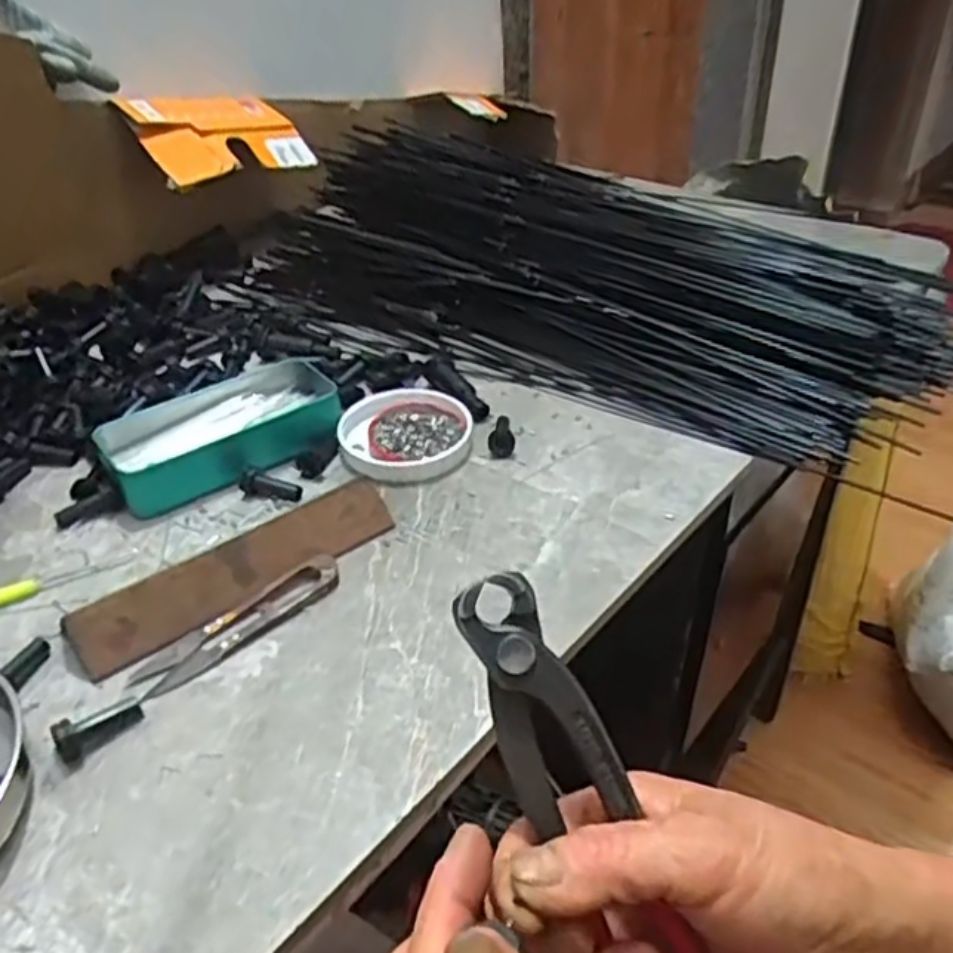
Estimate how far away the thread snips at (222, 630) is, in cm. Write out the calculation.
Edge pixels: (126, 688), (335, 560)
Actual size ≈ 12.8 cm
Size in the image = √((335 − 126)² + (688 − 560)²) = 245 px
Focal length ≈ 840 px
Depth = focal length × actual size ÷ size in the image = 840 × 12.8 ÷ 245 = 43.9 cm
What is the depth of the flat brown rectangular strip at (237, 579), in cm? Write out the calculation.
Edge pixels: (72, 652), (383, 498)
Actual size ≈ 18.8 cm
Size in the image = √((383 − 72)² + (652 − 498)²) = 347 px
Depth = focal length × actual size ÷ size in the image = 840 × 18.8 ÷ 347 = 45.5 cm
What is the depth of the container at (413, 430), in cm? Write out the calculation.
Edge pixels: (336, 436), (472, 436)
Actual size ≈ 9.2 cm
Size in the image = 472 − 336 = 136 px
Depth = focal length × actual size ÷ size in the image = 840 × 9.2 ÷ 136 = 56.8 cm
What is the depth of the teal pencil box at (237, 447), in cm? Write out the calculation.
Edge pixels: (112, 480), (337, 387)
Actual size ≈ 16.1 cm
Size in the image = √((337 − 112)² + (480 − 387)²) = 243 px
Depth = focal length × actual size ÷ size in the image = 840 × 16.1 ÷ 243 = 55.7 cm
